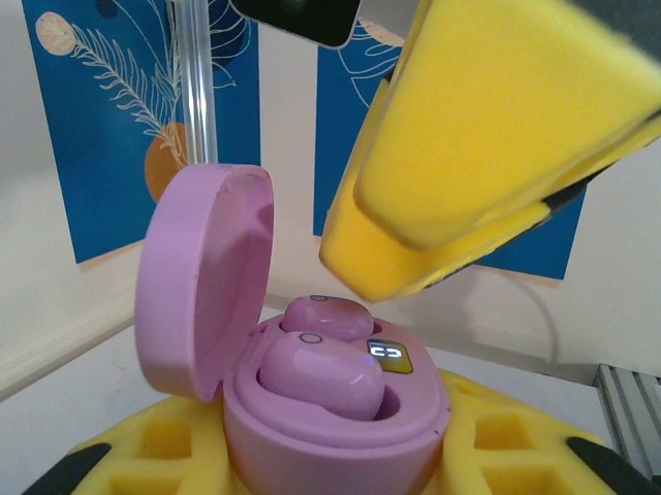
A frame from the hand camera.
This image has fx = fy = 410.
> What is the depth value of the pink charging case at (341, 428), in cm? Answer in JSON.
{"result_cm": 6}
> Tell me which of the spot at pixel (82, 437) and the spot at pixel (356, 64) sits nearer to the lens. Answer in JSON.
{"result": "spot at pixel (82, 437)"}
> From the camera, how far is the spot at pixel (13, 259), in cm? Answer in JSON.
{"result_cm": 51}
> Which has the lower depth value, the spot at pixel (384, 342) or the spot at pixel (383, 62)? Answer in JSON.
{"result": "spot at pixel (384, 342)"}
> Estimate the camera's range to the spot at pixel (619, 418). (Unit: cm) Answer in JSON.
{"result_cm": 51}
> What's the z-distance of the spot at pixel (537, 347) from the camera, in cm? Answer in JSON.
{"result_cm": 65}
